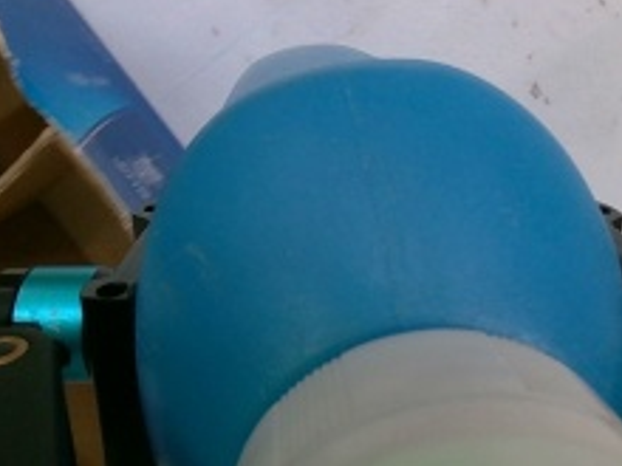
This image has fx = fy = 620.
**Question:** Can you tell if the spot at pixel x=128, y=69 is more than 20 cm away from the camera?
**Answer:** yes

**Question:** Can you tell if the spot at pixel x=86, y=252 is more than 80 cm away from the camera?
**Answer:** no

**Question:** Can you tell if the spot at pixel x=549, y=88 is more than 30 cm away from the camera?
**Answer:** yes

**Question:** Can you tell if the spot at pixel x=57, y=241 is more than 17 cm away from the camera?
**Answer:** yes

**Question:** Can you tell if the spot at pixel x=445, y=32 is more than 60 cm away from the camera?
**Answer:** no

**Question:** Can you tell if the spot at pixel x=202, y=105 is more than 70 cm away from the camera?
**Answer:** no

